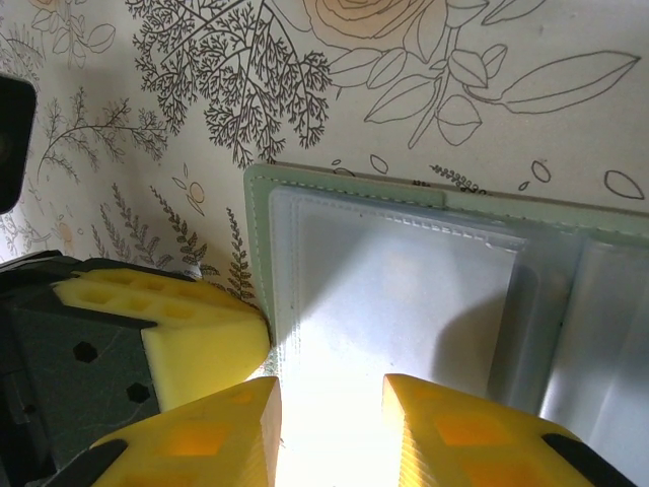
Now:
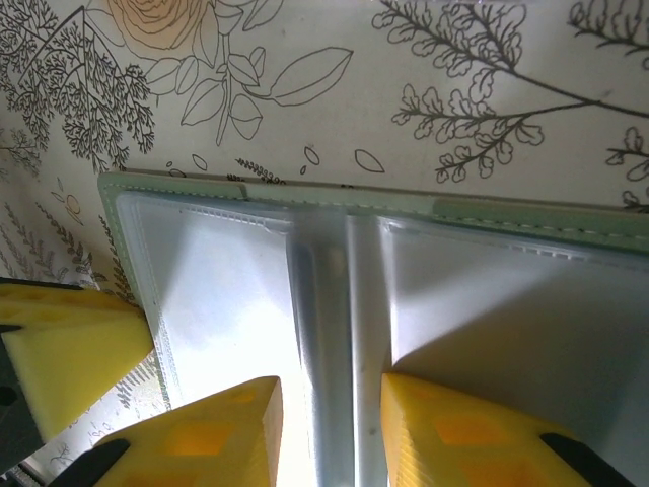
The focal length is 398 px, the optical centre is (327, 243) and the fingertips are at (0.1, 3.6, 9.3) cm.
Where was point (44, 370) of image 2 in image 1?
[176, 368]
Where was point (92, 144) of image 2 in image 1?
[238, 132]
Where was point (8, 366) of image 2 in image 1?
[144, 364]
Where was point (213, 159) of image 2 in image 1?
[398, 162]
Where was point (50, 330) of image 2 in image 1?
[184, 329]
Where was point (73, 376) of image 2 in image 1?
[199, 376]
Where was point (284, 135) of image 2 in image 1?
[507, 145]
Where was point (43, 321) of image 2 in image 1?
[173, 317]
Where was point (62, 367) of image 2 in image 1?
[191, 366]
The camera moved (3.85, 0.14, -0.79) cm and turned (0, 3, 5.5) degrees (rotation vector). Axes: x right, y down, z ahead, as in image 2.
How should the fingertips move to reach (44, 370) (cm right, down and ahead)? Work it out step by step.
Match in image 1: (176, 368)
Lens distortion: small
Without the rotation = (176, 368) rotated by (0, -3, -5.5) degrees = (165, 386)
Disparity in x = 165 − 44 = 121 px
Pixels from centre = 165 − 327 = -162 px
Depth = (focal length × move right − pixels from centre × move ahead) ÷ disparity = (398 × 3.85 − (-162) × (-0.79)) ÷ 121 = (1532.3 − 127.98) ÷ 121 = 1404.32 ÷ 121 = 11.6 cm
Right of the camera ≈ -8.4 cm
Down from the camera ≈ 3.8 cm
From the fingertips = (right, down, depth) − fingertips = (-8.4, 3.8, 11.6) − (0.1, 3.6, 9.3) = (-8.5, 0.2, 2.3) cm
If I closed now, would that point be between the fingertips? no
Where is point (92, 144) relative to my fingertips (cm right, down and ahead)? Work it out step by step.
Match in image 1: (238, 132)
Lens distortion: small
Without the rotation = (238, 132) rotated by (0, -3, -5.5) degrees = (205, 141)
Disparity in x = 205 − 92 = 113 px
Pixels from centre = 205 − 327 = -122 px
Depth = (focal length × move right − pixels from centre × move ahead) ÷ disparity = (398 × 3.85 − (-122) × (-0.79)) ÷ 113 = (1532.3 − 96.38) ÷ 113 = 1435.92 ÷ 113 = 12.7 cm
Right of the camera = (x − centre x) × depth ÷ focal length = (92 − 327) × 12.7 ÷ 398 = -7.5 cm
Down from the camera = (y − centre y) × depth ÷ focal length = (144 − 243) × 12.7 ÷ 398 = -3.2 cm
From the fingertips = (right, down, depth) − fingertips = (-7.5, -3.2, 12.7) − (0.1, 3.6, 9.3) = (-7.6, -6.8, 3.4) cm
If I closed now, would that point be between the fingertips? no
